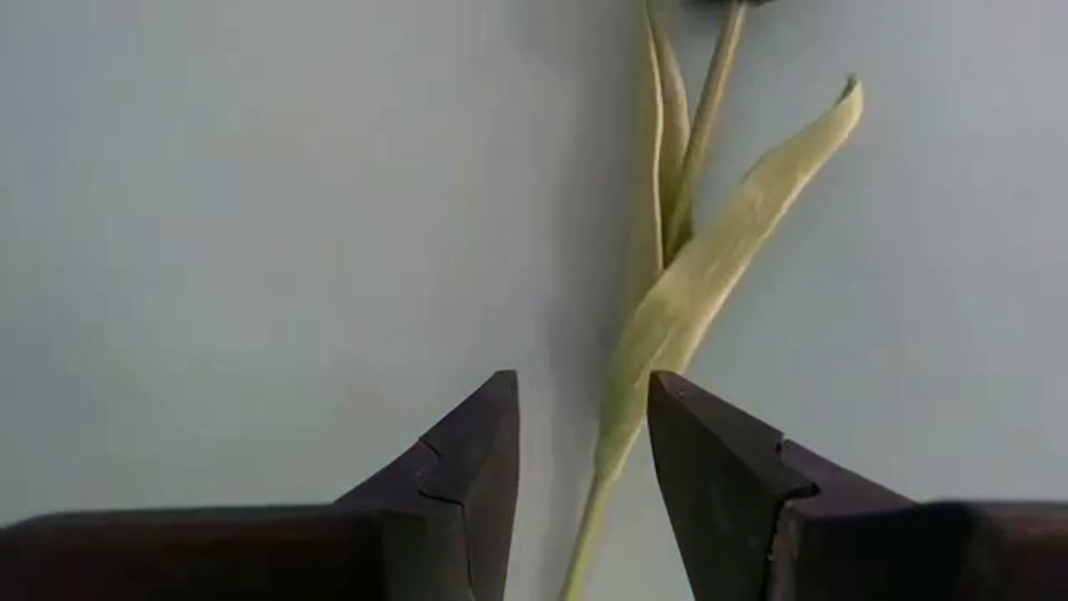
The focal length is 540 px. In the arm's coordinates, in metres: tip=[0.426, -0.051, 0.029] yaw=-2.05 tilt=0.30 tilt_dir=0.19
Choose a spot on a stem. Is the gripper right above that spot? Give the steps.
Stem: at (588, 521)
Going straight down, the gripper lands at: (607, 362)
Error right in the picture ≈ -0.004 m
Error up in the picture ≈ -0.046 m
Picture right, in the arm's axes = (cos(yaw), sin(yaw)) = (cos(-2.05), sin(-2.05)) = (-0.461, -0.887)
Picture up, in the arm's axes = (-sin(yaw), cos(yaw)) = (0.887, -0.461)
Move = error right × picture right + error up × picture up = -0.004 × (-0.461, -0.887) + (-0.046) × (0.887, -0.461) = (-0.039, 0.025) m
Target = tip + move = (0.426, -0.051) + (-0.039, 0.025) = (0.387, -0.026) m
Length of the move = √((-0.039)² + 0.025²) = 0.046 m
Lined up (within 0.02 m)? 0.046 ≥ 0.02, so no
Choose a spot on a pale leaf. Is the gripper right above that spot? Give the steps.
Pale leaf: at (693, 292)
Going straight down, the gripper lands at: (607, 362)
Error right in the picture ≈ 0.020 m
Error up in the picture ≈ 0.018 m
Picture right, in the arm's axes = (cos(yaw), sin(yaw)) = (cos(-2.05), sin(-2.05)) = (-0.461, -0.887)
Picture up, in the arm's axes = (-sin(yaw), cos(yaw)) = (0.887, -0.461)
Move = error right × picture right + error up × picture up = 0.020 × (-0.461, -0.887) + 0.018 × (0.887, -0.461) = (0.007, -0.026) m
Target = tip + move = (0.426, -0.051) + (0.007, -0.026) = (0.433, -0.077) m
Length of the move = √(0.007² + (-0.026)²) = 0.027 m
Lined up (within 0.02 m)? 0.027 ≥ 0.02, so no
